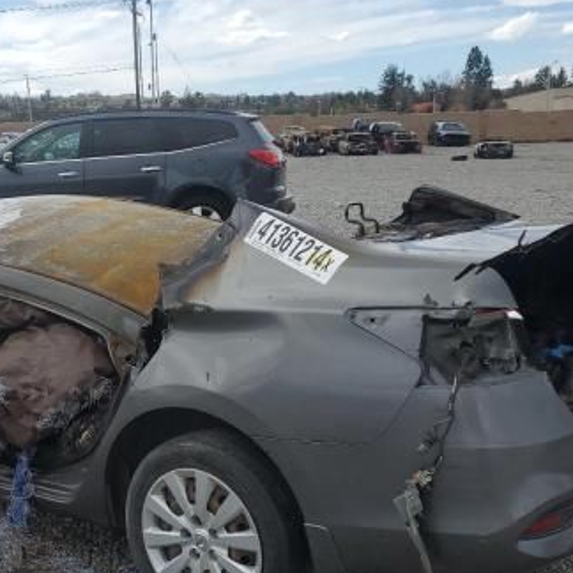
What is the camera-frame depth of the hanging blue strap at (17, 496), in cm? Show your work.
Edge pixels: (25, 453), (14, 530)
Real size parallel to the image plane: about 30.4 cm
Size in the image = sqrt((25 - 14)^2 + (530 - 453)^2) = 78 px
Focal length: about 920 px
Distance = focal length * real size / size in the image = 920 * 30.4 / 78 = 358.6 cm
